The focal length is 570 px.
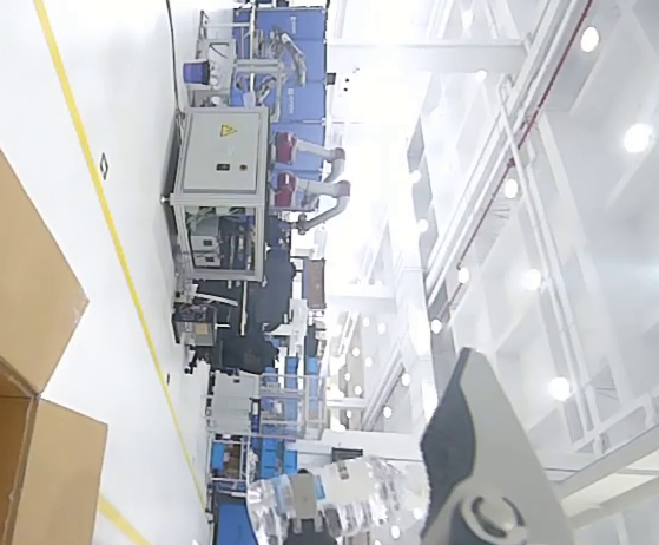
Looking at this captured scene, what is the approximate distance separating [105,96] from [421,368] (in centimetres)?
520.2

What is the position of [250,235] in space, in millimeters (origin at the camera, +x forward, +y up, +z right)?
(5416, 358, -745)

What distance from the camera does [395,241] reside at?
736.3 centimetres

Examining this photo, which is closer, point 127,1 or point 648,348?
point 127,1

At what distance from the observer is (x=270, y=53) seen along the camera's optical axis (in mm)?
6517

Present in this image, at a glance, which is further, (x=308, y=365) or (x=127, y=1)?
(x=308, y=365)

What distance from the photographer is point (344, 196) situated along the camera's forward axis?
603.0 cm

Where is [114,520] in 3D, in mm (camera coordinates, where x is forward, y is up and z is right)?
(3419, -1645, -1385)

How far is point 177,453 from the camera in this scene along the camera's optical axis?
5401 mm

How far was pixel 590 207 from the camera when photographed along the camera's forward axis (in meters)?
5.739

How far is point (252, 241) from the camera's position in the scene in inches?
214.19

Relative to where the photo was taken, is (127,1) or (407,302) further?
(407,302)

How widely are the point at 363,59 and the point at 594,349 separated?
3.955 meters

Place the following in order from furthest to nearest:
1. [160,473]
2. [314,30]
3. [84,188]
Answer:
[314,30]
[160,473]
[84,188]

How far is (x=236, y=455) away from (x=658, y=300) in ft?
15.339

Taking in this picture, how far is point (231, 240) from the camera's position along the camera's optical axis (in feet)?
17.792

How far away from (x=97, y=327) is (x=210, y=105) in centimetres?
339.8

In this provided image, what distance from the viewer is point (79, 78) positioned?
2692 millimetres

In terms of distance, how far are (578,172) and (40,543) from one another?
20.062 ft

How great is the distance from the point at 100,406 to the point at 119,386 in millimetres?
397

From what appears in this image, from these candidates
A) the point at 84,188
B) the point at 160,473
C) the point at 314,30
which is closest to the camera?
the point at 84,188

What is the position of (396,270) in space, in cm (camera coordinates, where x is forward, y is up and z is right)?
(733.6, 1.4, 79.6)

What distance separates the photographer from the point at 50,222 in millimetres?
2365
